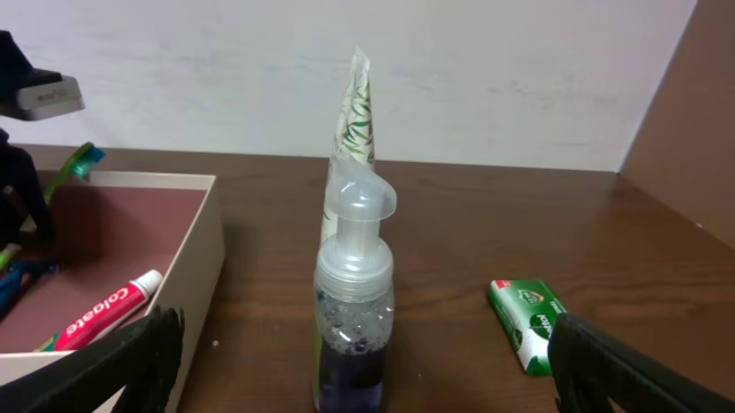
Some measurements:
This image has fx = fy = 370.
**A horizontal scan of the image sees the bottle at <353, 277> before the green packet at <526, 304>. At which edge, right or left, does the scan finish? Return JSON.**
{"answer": "right"}

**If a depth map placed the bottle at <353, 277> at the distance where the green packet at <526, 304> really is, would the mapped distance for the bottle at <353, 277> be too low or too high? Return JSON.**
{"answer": "too high"}

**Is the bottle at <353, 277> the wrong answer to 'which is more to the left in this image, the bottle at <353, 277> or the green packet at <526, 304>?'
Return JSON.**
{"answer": "no"}

